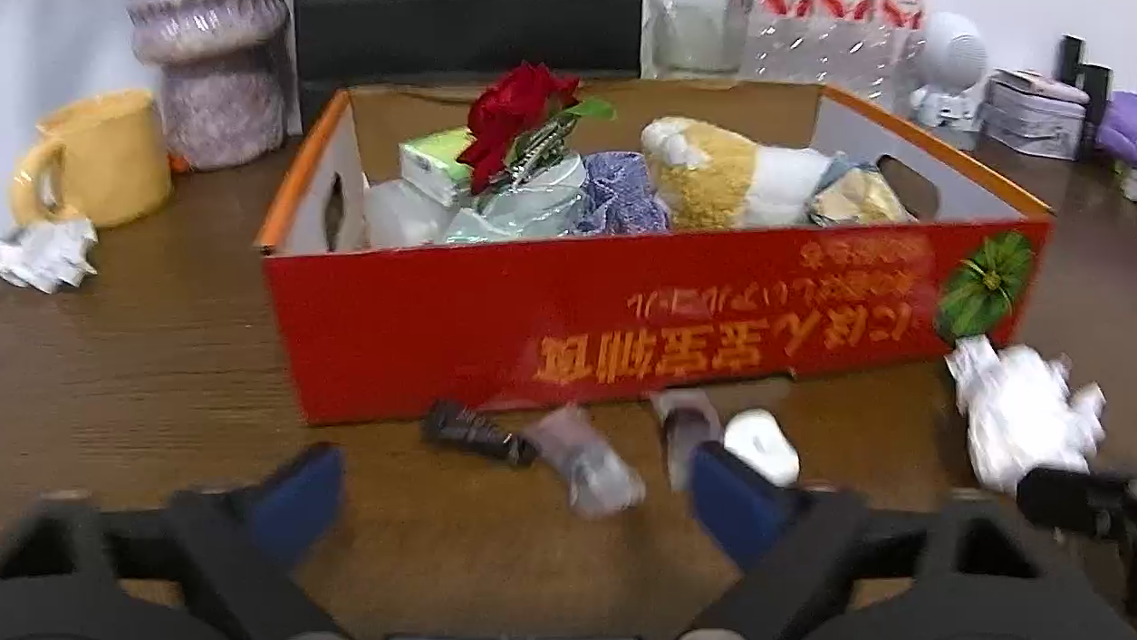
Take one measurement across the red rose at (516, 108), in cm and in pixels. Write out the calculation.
Actual size ≈ 5.0 cm
Edge pixels: (460, 162), (552, 75)
Size in pixels = sqrt((552 - 460)^2 + (162 - 75)^2) = 127 px
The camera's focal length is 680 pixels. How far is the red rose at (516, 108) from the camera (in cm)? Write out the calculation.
Depth = focal length * actual size / size in pixels = 680 * 5.0 / 127 = 26.8 cm
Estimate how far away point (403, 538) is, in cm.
19.7
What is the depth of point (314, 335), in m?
0.220
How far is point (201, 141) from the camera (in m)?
0.496
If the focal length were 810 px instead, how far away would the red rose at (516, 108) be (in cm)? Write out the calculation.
Depth = focal length * actual size / size in pixels = 810 * 5.0 / 127 = 31.9 cm
